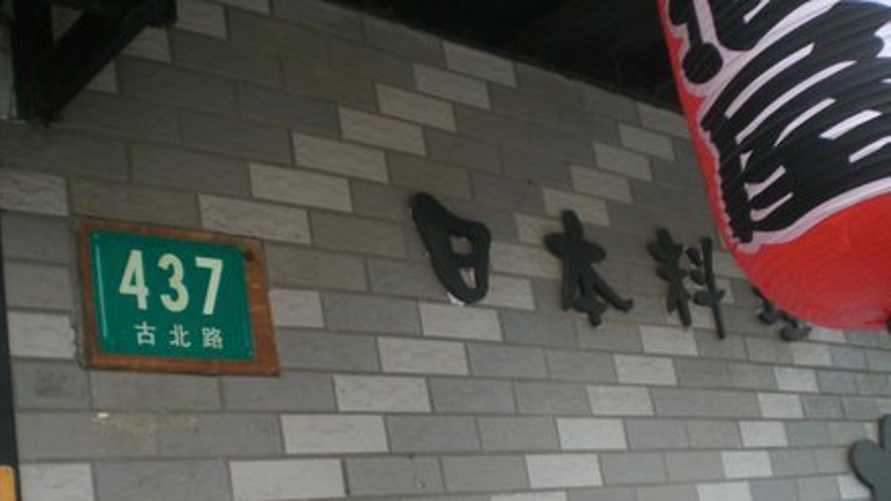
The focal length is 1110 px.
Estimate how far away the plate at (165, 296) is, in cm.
152.1
